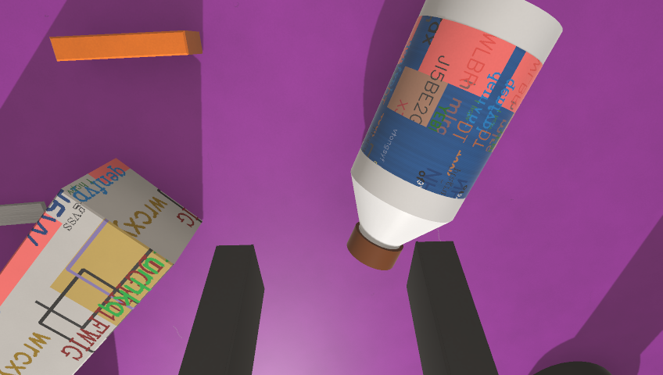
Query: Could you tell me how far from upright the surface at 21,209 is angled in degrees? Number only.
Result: 90
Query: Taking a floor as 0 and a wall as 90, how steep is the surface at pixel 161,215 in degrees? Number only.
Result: 90
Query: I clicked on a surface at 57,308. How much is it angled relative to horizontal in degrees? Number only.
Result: 0
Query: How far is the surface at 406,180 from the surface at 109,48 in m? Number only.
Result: 0.154
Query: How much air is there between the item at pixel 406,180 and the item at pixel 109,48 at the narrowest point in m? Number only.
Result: 0.096
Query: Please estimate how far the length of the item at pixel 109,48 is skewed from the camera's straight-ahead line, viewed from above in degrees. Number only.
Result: 88
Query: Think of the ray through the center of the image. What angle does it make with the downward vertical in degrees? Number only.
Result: 22
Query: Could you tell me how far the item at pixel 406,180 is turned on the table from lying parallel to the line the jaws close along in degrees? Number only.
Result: 67
